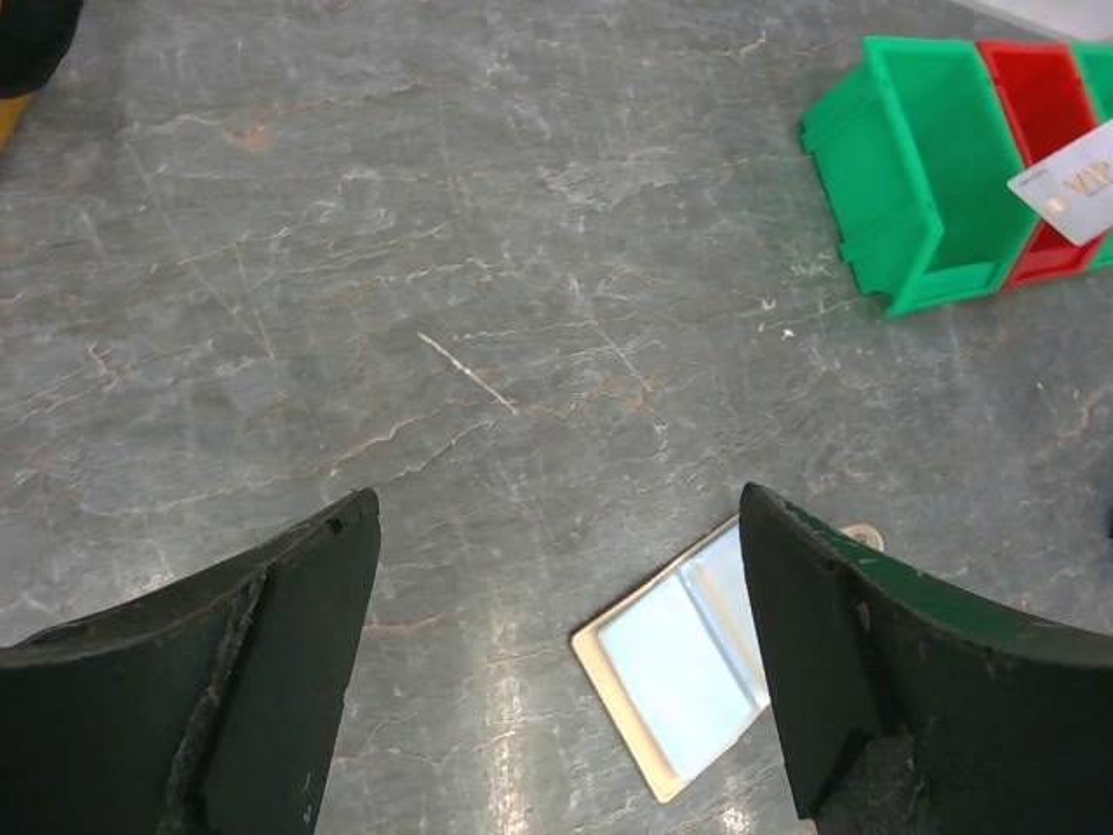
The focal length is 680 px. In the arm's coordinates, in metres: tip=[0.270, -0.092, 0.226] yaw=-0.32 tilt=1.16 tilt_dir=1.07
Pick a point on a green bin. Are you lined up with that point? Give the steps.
Green bin: pixel (910, 143)
Going straight down, the gripper lands at: (400, 563)
Offset right in the image: about 0.298 m
Offset up in the image: about 0.270 m
Image right, in the arm's axes = (cos(yaw), sin(yaw)) = (cos(-0.32), sin(-0.32)) = (0.949, -0.315)
Image up, in the arm's axes = (-sin(yaw), cos(yaw)) = (0.315, 0.949)
Move = offset right * image right + offset up * image up = 0.298 * (0.949, -0.315) + 0.270 * (0.315, 0.949) = (0.368, 0.162) m
Goal = tip + move = (0.270, -0.092) + (0.368, 0.162) = (0.638, 0.070) m
Distance to move = sqrt(0.368^2 + 0.162^2) = 0.402 m
Lined up (within 0.02 m)? 0.402 >= 0.02, so no
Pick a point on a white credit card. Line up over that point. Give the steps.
White credit card: pixel (1068, 187)
Going straight down, the gripper lands at: (400, 563)
Offset right in the image: about 0.345 m
Offset up in the image: about 0.211 m
Image right, in the arm's axes = (cos(yaw), sin(yaw)) = (cos(-0.32), sin(-0.32)) = (0.949, -0.315)
Image up, in the arm's axes = (-sin(yaw), cos(yaw)) = (0.315, 0.949)
Move = offset right * image right + offset up * image up = 0.345 * (0.949, -0.315) + 0.211 * (0.315, 0.949) = (0.394, 0.092) m
Goal = tip + move = (0.270, -0.092) + (0.394, 0.092) = (0.664, 0.000) m
Distance to move = sqrt(0.394^2 + 0.092^2) = 0.405 m
Lined up already (within 0.02 m)? 0.405 >= 0.02, so no
